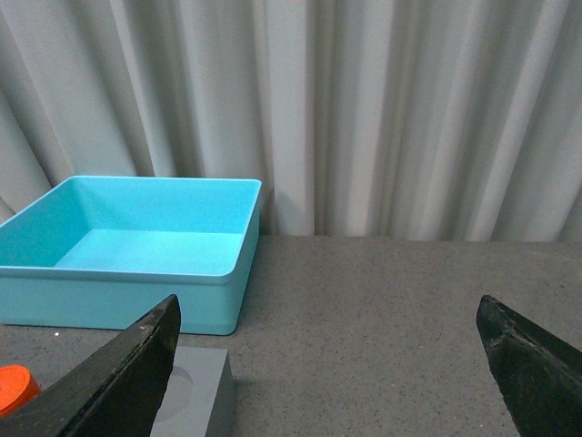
### Would you say the round-recess cube @ 195,401 or the box @ 128,295 is farther from the camera?
the box

### What depth does the camera see the orange cylinder @ 14,387 at? I need it in centimeters.
28.6 cm

### I want the depth gap: how far behind the spot at pixel 268,400 is the spot at pixel 414,76? I need it in centimeters.
16.8 cm

### what depth is the spot at pixel 107,134 at
I need it in centimeters.
55.3 cm

### What's the camera's distance to the spot at pixel 94,336? I need it in centimeters.
43.2 cm

### Give me the depth of the spot at pixel 252,212. I need it in centimeters.
48.6 cm

